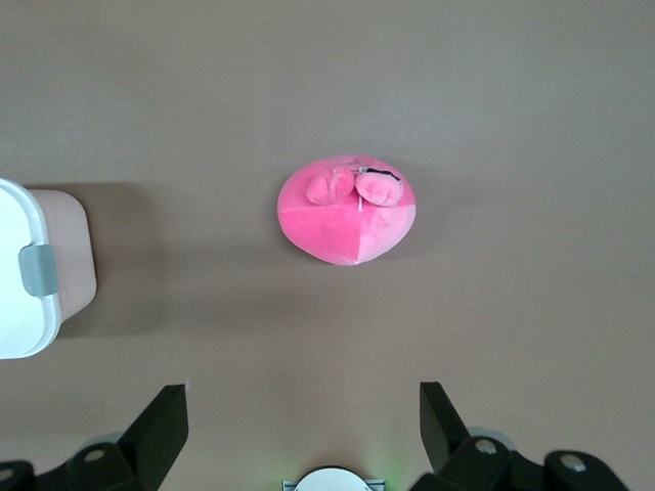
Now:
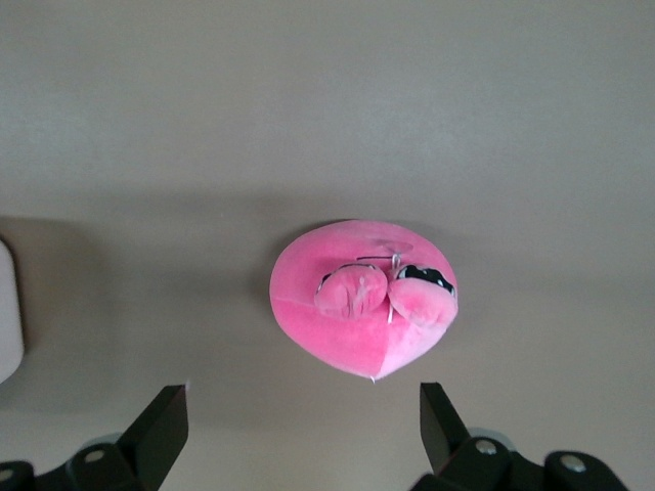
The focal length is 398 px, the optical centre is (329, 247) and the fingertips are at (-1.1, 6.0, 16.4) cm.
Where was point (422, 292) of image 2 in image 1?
[376, 178]
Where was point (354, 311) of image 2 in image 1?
[332, 192]
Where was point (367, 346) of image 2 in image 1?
[347, 229]
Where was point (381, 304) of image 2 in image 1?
[351, 193]
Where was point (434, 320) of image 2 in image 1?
[386, 196]
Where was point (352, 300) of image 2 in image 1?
[329, 184]
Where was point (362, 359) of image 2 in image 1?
[345, 242]
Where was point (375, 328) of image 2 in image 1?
[350, 215]
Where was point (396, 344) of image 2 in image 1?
[367, 226]
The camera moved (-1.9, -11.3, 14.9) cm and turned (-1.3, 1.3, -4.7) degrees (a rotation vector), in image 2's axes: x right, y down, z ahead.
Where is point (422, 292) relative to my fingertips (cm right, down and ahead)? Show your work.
Same point in image 1: (376, 178)
Lens distortion: small
Without the rotation = (376, 178) rotated by (1.3, -1.3, 4.7) degrees = (373, 173)
Parallax in y = 173 − 292 = -119 px
Pixels from centre = 173 − 247 = -74 px
Depth = (focal length × move down − pixels from centre × move ahead) ÷ parallax = (398 × (-11.3) − (-74) × 14.9) ÷ (-119) = (-4497.4 − (-1102.6)) ÷ (-119) = -3394.8 ÷ (-119) = 28.5 cm
Right of the camera = (x − centre x) × depth ÷ focal length = (422 − 329) × 28.5 ÷ 398 = 6.7 cm
Down from the camera = (y − centre y) × depth ÷ focal length = (292 − 247) × 28.5 ÷ 398 = 3.2 cm
From the fingertips = (right, down, depth) − fingertips = (6.7, 3.2, 28.5) − (-1.1, 6.0, 16.4) = (7.8, -2.8, 12.1) cm
Is that point where the fingertips would close? no
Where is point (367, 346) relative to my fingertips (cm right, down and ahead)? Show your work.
Same point in image 1: (347, 229)
Lens distortion: small
Without the rotation = (347, 229) rotated by (1.3, -1.3, 4.7) degrees = (340, 221)
Parallax in y = 221 − 346 = -125 px
Pixels from centre = 221 − 247 = -26 px
Depth = (focal length × move down − pixels from centre × move ahead) ÷ parallax = (398 × (-11.3) − (-26) × 14.9) ÷ (-125) = (-4497.4 − (-387.4)) ÷ (-125) = -4110 ÷ (-125) = 32.9 cm
Right of the camera = (x − centre x) × depth ÷ focal length = (367 − 329) × 32.9 ÷ 398 = 3.1 cm
Down from the camera = (y − centre y) × depth ÷ focal length = (346 − 247) × 32.9 ÷ 398 = 8.2 cm
From the fingertips = (right, down, depth) − fingertips = (3.1, 8.2, 32.9) − (-1.1, 6.0, 16.4) = (4.2, 2.2, 16.5) cm
Is that point where the fingertips would close? no
